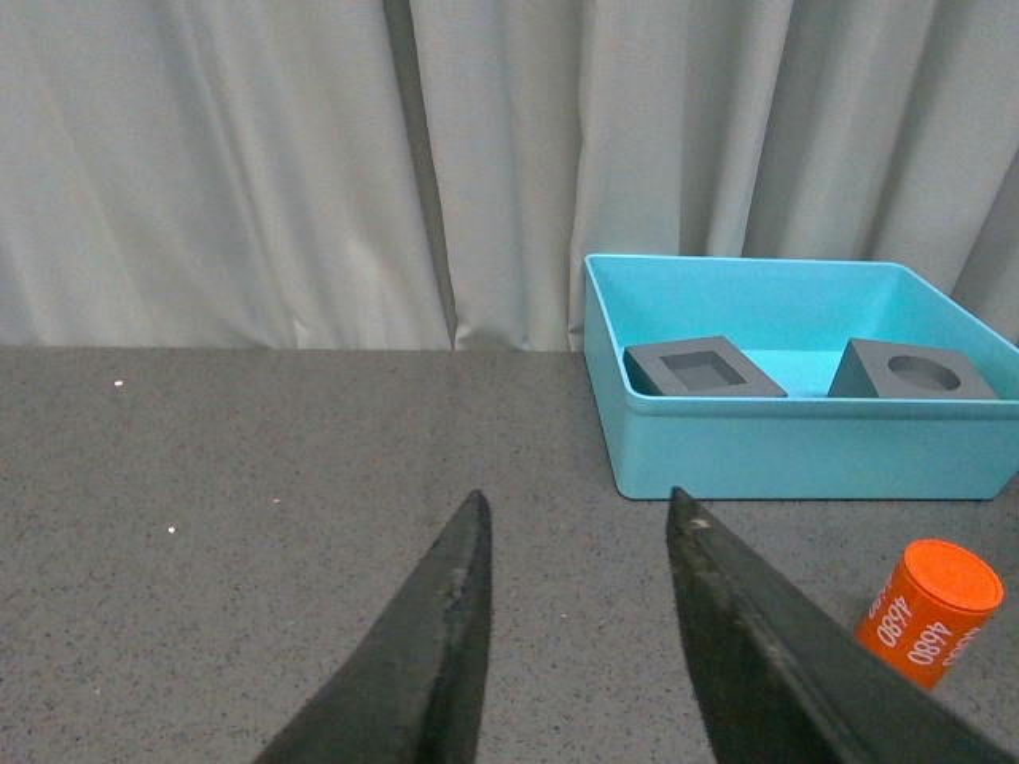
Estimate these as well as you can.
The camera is thirty-three centimetres above the tabletop.
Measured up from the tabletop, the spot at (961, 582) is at eight centimetres.
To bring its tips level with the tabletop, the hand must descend twenty-six centimetres.
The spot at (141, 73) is twenty-six centimetres above the tabletop.
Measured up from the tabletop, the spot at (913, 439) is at seven centimetres.
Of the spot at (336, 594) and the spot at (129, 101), the spot at (129, 101) is higher.
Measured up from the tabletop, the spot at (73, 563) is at zero centimetres.
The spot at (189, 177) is seventeen centimetres above the tabletop.
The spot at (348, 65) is twenty-seven centimetres above the tabletop.
